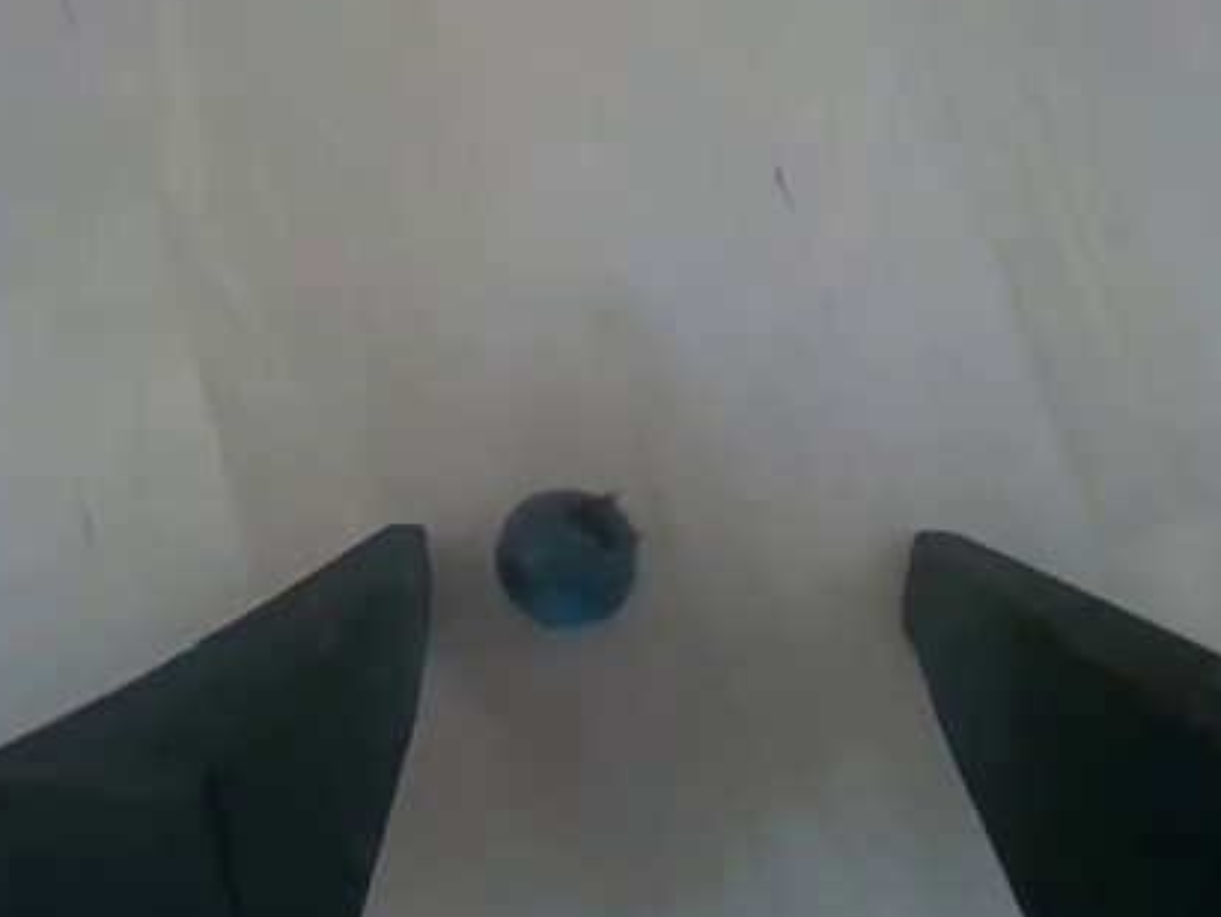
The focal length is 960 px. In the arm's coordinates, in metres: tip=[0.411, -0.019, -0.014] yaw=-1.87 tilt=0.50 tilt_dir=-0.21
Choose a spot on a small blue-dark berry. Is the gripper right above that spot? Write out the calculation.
Small blue-dark berry: pixel (567, 558)
Spot straight below the gripper: (671, 595)
Gap right in the picture ≈ -0.011 m
Gap up in the picture ≈ 0.004 m
Picture right, in the arm's axes = (cos(yaw), sin(yaw)) = (cos(-1.87), sin(-1.87)) = (-0.295, -0.956)
Picture up, in the arm's axes = (-sin(yaw), cos(yaw)) = (0.956, -0.295)
Move = gap right × picture right + gap up × picture up = -0.011 × (-0.295, -0.956) + 0.004 × (0.956, -0.295) = (0.007, 0.009) m
Target = tip + move = (0.411, -0.019) + (0.007, 0.009) = (0.418, -0.010) m
Length of the move = √(0.007² + 0.009²) = 0.011 m
Lined up (within 0.02 m)? 0.011 < 0.02, so yes
